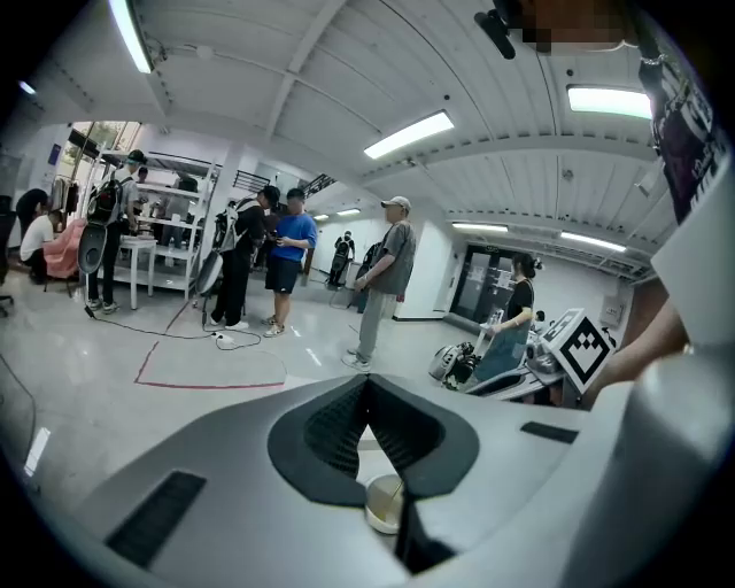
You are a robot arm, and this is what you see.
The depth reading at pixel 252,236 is 1.42 metres.
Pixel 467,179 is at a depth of 2.32 metres.
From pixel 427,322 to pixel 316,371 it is 3.72 metres.
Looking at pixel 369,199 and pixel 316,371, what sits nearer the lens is pixel 316,371.
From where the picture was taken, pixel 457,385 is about 1.59 metres away.
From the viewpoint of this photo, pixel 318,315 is 2.88 metres away.
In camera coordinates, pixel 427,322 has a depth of 4.50 metres.
